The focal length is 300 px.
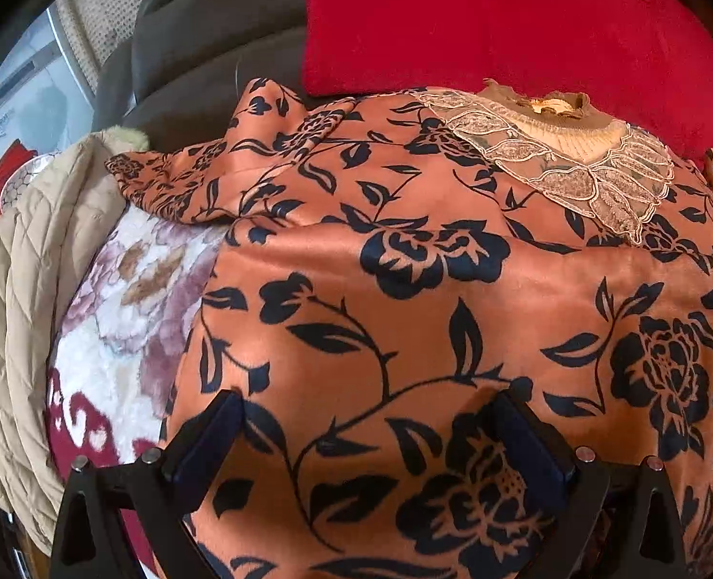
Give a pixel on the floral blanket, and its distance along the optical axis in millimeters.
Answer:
(122,313), 174 millimeters

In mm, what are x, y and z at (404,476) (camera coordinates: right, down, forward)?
(15, 61, 81)

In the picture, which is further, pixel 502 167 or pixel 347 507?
pixel 502 167

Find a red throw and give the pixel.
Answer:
(511, 30)

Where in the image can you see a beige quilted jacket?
[27,289]

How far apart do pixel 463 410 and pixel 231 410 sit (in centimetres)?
8.2

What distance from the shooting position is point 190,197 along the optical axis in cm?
18.7

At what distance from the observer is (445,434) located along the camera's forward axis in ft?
0.29

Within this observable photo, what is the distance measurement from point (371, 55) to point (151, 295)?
354mm

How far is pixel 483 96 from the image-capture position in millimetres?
225

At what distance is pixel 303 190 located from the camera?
15.5 cm

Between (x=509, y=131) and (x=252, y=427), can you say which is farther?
(x=509, y=131)

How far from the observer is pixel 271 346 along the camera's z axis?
0.366ft

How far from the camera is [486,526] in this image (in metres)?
0.07

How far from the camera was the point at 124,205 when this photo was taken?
0.958 feet

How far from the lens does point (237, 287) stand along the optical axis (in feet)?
0.42

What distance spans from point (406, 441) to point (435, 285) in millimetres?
61

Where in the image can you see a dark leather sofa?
(199, 54)

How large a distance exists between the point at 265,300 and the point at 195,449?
6.9 centimetres

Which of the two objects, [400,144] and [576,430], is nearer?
[576,430]

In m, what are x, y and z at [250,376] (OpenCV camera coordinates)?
(-0.041, 0.033, 0.106)
